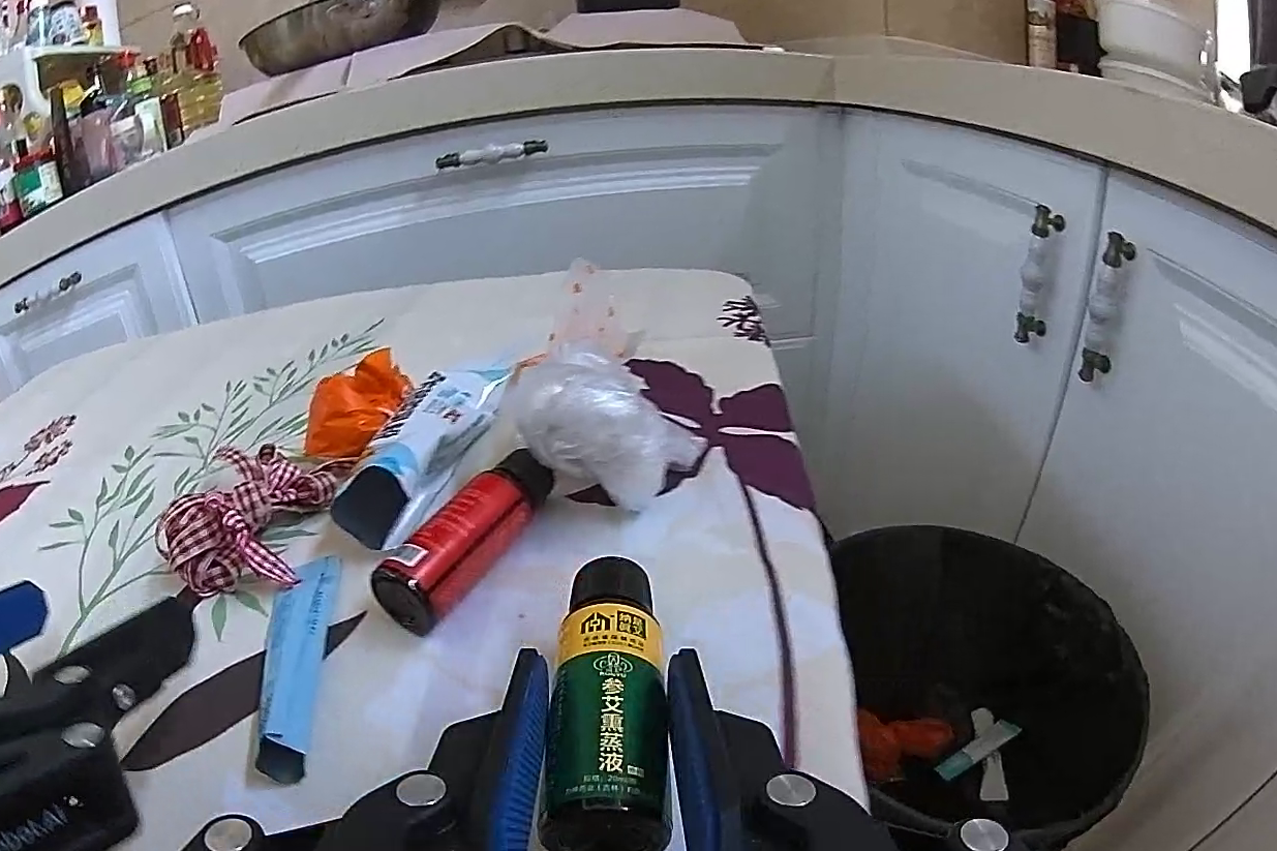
1. In the wrist camera image, does the red bottle at 420,579 need to be moved right or left to be at the black bin at 954,621?
right
2. Is the red bottle at 420,579 narrow enough to grasp if the fingers open to 4cm?
yes
3. Relative to the photo, should the green-labelled bottle at 604,813 be pushed down or up so it arrives at the red bottle at 420,579?
up
4. What horizontal direction, left or right, takes the green-labelled bottle at 604,813 to the black bin at 954,621 in this picture?
right
